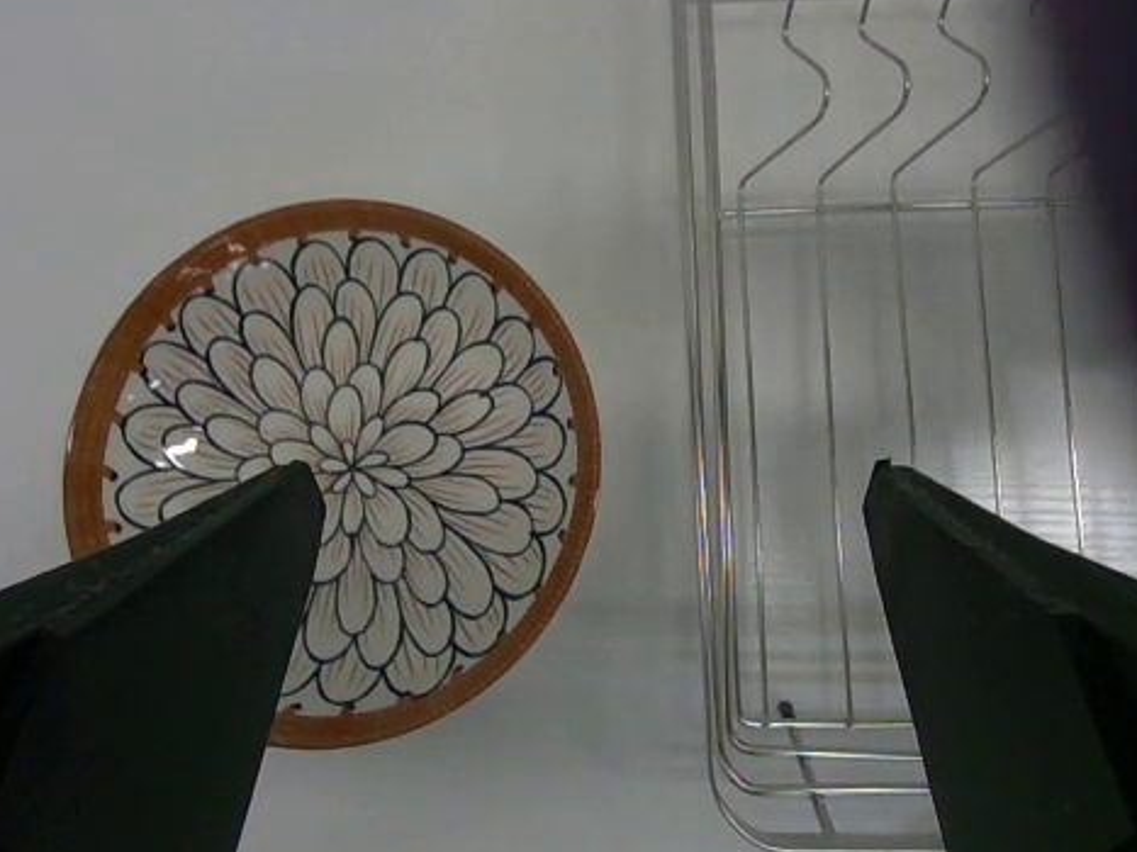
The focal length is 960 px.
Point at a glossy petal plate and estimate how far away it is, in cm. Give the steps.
Pixel: (359, 342)
Endpoints: (159, 279), (534, 636)
Size in the image = √((534 − 159)² + (636 − 279)²) = 518 px
Actual size ≈ 20.3 cm
Distance from the camera = focal length × actual size ÷ size in the image = 960 × 20.3 ÷ 518 = 37.6 cm
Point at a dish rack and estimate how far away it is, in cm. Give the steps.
Pixel: (899, 295)
Endpoints: (688, 324), (1112, 304)
Size in the image = √((1112 − 688)² + (324 − 304)²) = 424 px
Actual size ≈ 17.2 cm
Distance from the camera = focal length × actual size ÷ size in the image = 960 × 17.2 ÷ 424 = 38.9 cm
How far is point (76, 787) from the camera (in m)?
0.09
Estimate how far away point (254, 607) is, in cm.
12.4
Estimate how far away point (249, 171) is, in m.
0.42
